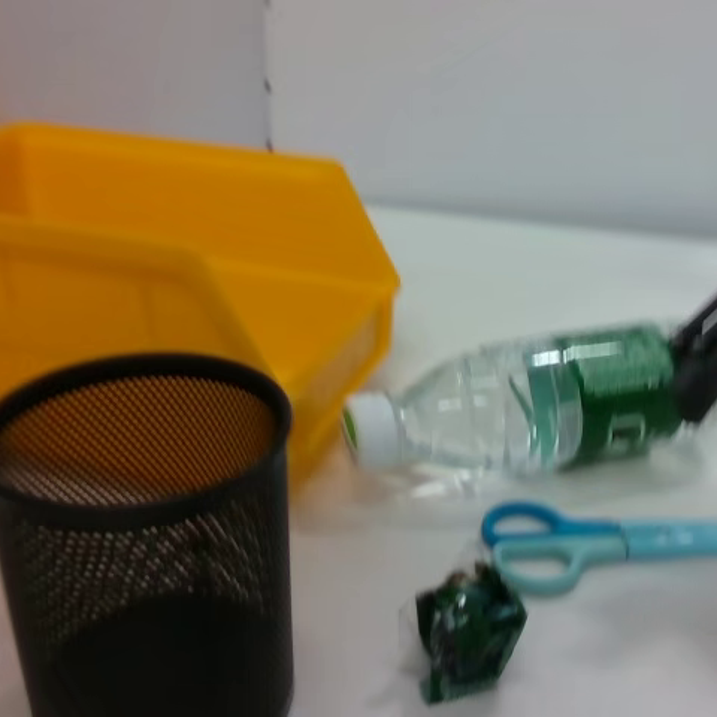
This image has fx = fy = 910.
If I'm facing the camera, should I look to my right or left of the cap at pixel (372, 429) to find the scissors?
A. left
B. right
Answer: A
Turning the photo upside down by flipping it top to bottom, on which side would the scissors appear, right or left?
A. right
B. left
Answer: A
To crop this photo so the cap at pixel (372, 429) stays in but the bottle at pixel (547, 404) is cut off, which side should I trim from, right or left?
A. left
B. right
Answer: B
